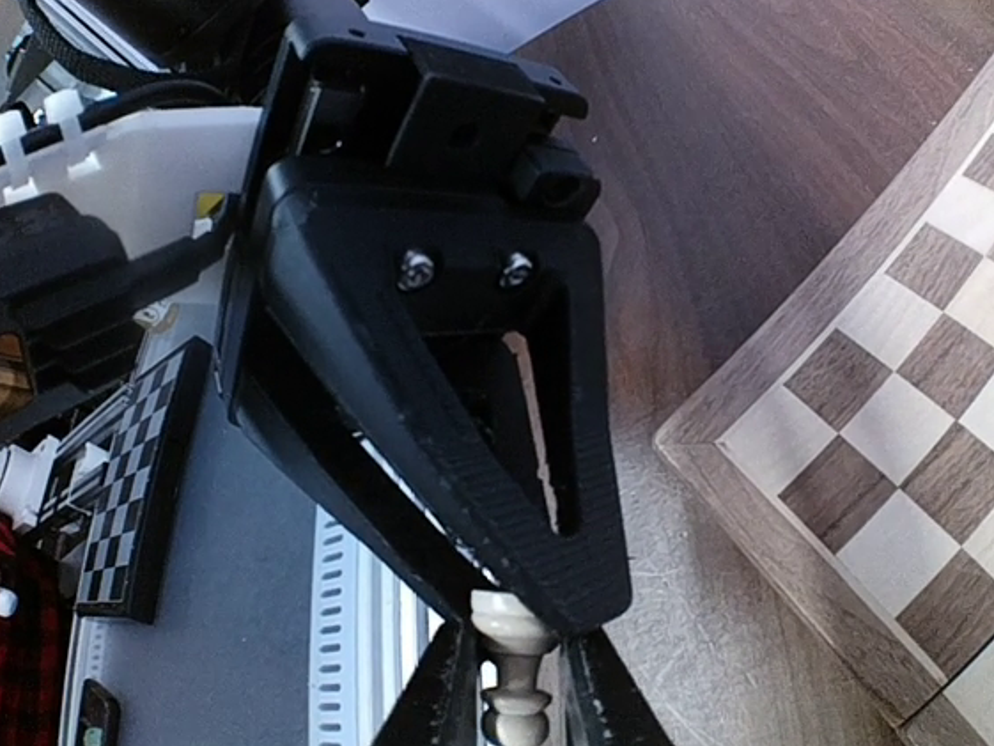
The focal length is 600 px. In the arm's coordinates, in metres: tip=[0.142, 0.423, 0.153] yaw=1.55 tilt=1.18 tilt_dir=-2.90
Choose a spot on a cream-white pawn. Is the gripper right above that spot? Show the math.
Cream-white pawn: at (514, 722)
Going straight down, the gripper lands at: (519, 648)
Gap right in the image: about 0.001 m
Gap up in the image: about -0.014 m
Image right, in the arm's axes = (cos(yaw), sin(yaw)) = (cos(1.55), sin(1.55)) = (0.021, 1.000)
Image up, in the arm's axes = (-sin(yaw), cos(yaw)) = (-1.000, 0.021)
Move = gap right * image right + gap up * image up = 0.001 * (0.021, 1.000) + (-0.014) * (-1.000, 0.021) = (0.014, 0.001) m
Target = tip + move = (0.142, 0.423) + (0.014, 0.001) = (0.156, 0.424) m
Length of the move = sqrt(0.014^2 + 0.001^2) = 0.014 m
Lined up (within 0.02 m)? 0.014 < 0.02, so yes
